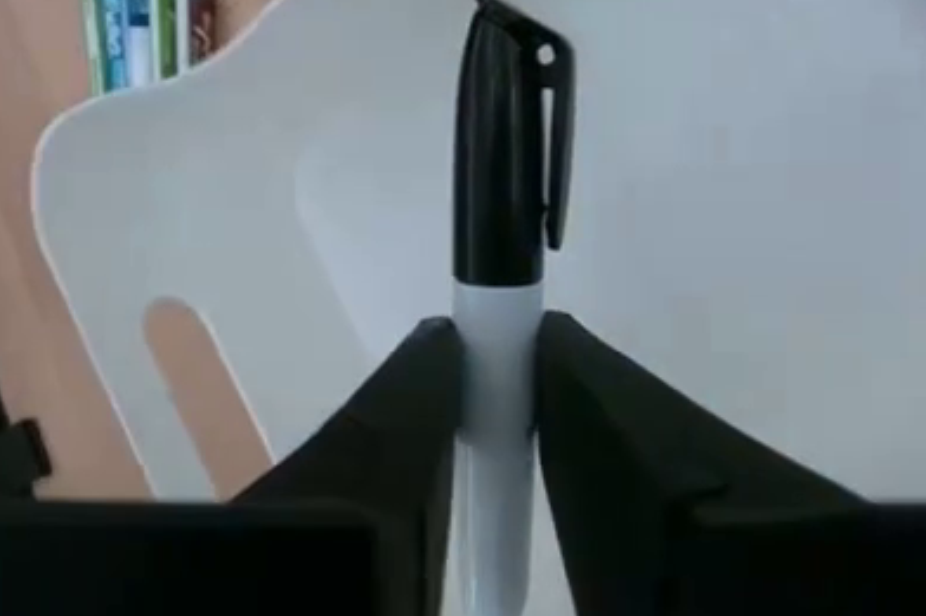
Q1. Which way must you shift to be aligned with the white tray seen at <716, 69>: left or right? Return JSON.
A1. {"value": "right"}

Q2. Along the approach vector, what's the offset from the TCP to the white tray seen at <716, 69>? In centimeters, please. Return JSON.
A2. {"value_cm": 7.4}

